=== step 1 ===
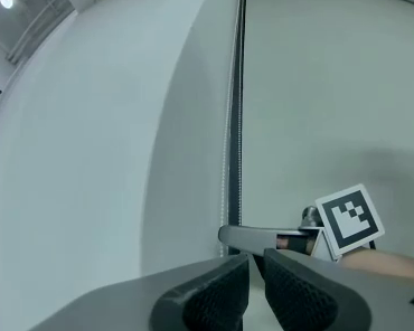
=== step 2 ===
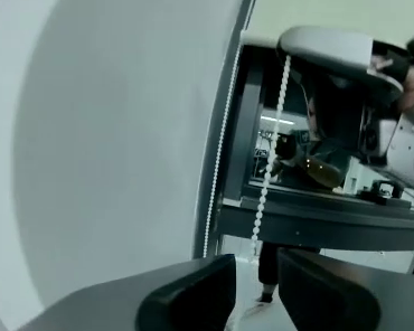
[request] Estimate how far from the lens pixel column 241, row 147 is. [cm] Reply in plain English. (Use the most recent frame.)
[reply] 30.4 centimetres from the camera.
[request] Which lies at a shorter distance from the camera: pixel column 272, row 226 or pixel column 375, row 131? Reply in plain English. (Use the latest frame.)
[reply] Pixel column 375, row 131 is closer.
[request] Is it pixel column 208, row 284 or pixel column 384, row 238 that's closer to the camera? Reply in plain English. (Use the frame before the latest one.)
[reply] Pixel column 208, row 284 sits closer.
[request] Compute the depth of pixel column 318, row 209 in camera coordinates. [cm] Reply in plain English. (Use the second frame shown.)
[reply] It's 27.7 centimetres away.
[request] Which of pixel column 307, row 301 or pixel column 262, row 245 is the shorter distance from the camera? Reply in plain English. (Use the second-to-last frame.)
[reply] Pretty sure it's pixel column 307, row 301.
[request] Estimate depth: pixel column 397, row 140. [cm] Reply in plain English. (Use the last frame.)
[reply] It's about 8.0 centimetres away.
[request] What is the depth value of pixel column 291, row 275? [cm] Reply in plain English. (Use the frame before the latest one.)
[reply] I'd estimate 6.5 centimetres.
